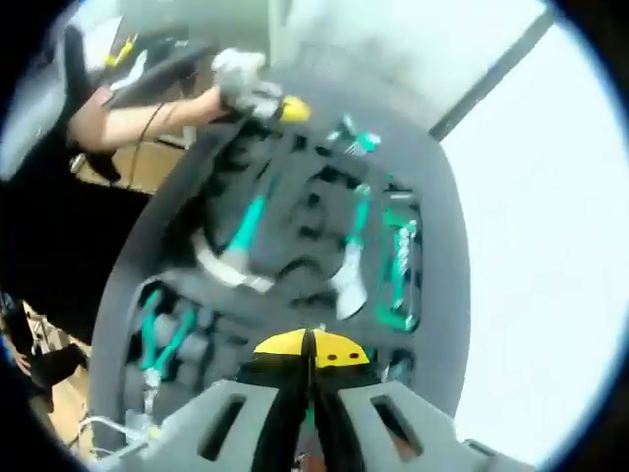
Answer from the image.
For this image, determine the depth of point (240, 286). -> About 20.9 cm.
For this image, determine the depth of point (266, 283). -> About 22.2 cm.
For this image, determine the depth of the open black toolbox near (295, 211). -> About 27.3 cm.
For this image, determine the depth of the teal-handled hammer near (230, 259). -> About 21.9 cm.
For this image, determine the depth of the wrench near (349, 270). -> About 26.2 cm.
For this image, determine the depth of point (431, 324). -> About 30.3 cm.
